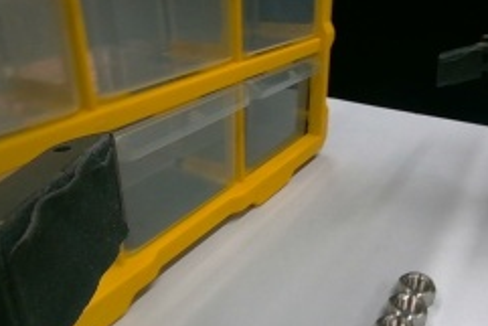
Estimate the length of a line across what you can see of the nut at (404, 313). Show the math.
Actual size ≈ 2.4 cm
Edges: (385, 305), (424, 323)
Size in the image = √((424 - 385)² + (323 - 305)²) = 43 px
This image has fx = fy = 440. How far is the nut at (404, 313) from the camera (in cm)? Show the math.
Distance = focal length × actual size / size in the image = 440 × 2.4 / 43 = 24.6 cm
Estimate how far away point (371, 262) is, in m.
0.309
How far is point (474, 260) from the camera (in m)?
0.314
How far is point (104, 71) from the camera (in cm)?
21.6
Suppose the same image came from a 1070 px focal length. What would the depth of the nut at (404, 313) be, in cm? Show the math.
Distance = focal length × actual size / size in the image = 1070 × 2.4 / 43 = 59.7 cm
